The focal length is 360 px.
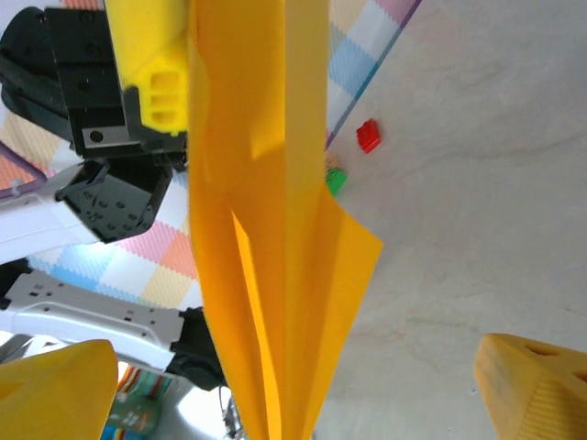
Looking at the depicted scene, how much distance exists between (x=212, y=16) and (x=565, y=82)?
1.254ft

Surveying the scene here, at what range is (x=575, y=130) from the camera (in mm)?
311

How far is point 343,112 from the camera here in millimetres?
785

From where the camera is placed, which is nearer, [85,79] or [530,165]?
[85,79]

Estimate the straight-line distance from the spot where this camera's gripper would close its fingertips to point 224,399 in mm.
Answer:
559

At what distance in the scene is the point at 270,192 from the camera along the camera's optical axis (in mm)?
105

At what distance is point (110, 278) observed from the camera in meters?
0.74

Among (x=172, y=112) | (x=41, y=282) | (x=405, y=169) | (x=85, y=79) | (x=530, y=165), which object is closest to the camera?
(x=172, y=112)

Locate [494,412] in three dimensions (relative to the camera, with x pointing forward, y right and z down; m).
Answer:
(0.086, 0.050, 0.046)

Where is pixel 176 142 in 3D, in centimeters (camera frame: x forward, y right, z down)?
(16.6, -5.2, -3.6)

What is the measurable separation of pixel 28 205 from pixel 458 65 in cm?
53.3

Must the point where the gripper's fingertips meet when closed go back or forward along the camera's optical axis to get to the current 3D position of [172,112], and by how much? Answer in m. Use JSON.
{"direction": "forward", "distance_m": 0.051}

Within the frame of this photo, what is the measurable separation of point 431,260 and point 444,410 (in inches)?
5.64

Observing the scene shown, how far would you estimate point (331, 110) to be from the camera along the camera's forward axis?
77.6 cm

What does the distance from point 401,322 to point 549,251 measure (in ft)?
0.49

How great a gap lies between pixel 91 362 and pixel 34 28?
0.23 m

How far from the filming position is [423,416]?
30.5 cm

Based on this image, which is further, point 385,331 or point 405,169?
point 405,169

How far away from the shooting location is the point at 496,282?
307 millimetres

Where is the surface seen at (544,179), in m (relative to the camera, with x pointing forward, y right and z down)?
(0.314, 0.224, -0.037)

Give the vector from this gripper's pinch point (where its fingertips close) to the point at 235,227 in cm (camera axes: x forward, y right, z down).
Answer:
(1.5, -1.8, -3.3)

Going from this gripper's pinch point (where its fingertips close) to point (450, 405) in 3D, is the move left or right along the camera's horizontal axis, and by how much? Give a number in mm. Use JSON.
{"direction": "right", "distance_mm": 130}

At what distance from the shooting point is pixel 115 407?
74.8 cm

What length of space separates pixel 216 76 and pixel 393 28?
793mm

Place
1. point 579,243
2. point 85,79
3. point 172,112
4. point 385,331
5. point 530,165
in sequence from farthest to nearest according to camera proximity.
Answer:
point 385,331, point 530,165, point 579,243, point 85,79, point 172,112

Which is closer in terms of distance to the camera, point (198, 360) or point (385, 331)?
point (385, 331)

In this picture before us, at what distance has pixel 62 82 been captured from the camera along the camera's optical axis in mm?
166
